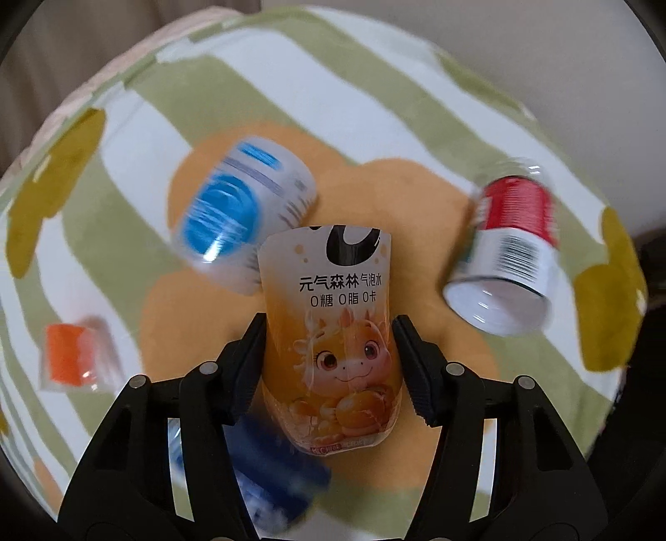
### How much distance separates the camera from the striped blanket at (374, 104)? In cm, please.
18.5 cm

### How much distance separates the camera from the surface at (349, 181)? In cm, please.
16.4 cm

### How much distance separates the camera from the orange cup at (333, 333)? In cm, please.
8.1 cm

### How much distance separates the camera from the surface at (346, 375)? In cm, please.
7.8 cm

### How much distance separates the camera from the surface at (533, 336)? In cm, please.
14.5 cm

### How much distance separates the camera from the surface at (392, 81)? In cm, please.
19.6 cm

